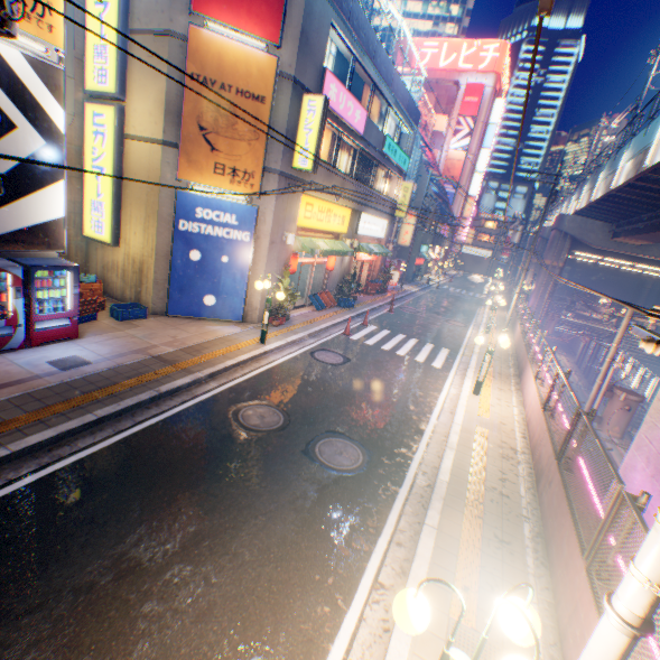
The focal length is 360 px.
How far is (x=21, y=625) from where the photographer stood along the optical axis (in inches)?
157

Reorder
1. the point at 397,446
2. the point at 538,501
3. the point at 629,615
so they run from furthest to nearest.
the point at 397,446 > the point at 538,501 > the point at 629,615

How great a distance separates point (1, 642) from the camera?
12.5 ft

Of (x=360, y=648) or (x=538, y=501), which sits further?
(x=538, y=501)

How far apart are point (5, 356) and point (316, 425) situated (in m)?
7.39

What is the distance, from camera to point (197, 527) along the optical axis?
549 cm

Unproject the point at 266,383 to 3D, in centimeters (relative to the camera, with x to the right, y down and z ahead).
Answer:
(-179, 151, 1024)

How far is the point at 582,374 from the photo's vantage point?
129ft

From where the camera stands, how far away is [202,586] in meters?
4.68

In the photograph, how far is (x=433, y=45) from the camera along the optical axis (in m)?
52.0

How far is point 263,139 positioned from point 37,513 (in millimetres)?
11543

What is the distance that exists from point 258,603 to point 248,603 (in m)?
0.12

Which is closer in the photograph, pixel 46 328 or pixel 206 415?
pixel 206 415

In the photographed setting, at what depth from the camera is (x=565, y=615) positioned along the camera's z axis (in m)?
4.62

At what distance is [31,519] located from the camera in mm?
5138

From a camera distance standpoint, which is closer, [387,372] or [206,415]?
[206,415]

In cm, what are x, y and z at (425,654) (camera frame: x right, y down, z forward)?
(111, 377, 418)

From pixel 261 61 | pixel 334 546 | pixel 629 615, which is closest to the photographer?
pixel 629 615

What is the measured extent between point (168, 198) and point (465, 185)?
52.7 metres

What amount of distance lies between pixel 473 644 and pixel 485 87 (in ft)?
209

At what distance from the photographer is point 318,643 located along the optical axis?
4.30m

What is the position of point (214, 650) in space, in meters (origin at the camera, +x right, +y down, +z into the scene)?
(-1.27, 3.54, 4.06)

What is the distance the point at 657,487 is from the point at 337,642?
624 cm
